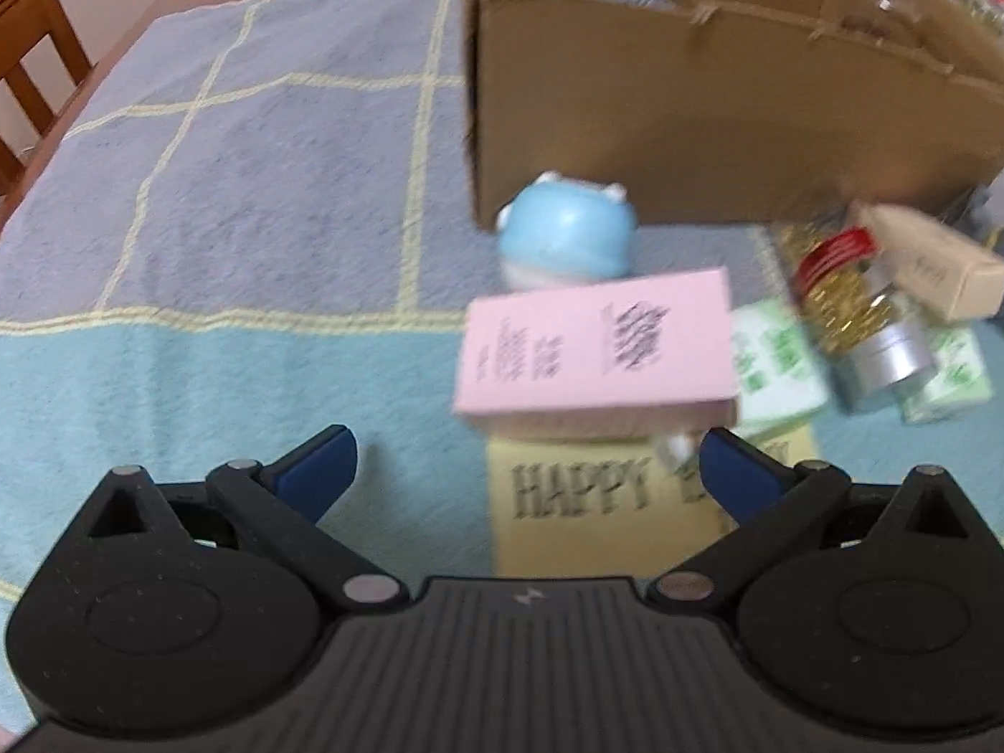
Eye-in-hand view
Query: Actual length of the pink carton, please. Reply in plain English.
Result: The length of the pink carton is about 3.0 inches.
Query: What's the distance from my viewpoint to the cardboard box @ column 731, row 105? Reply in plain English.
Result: The cardboard box @ column 731, row 105 appears at a camera distance of 6.3 inches.
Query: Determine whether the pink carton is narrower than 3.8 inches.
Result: Yes
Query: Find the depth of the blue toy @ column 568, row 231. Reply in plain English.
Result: From the viewpoint of this photo, the blue toy @ column 568, row 231 is 6.6 inches away.
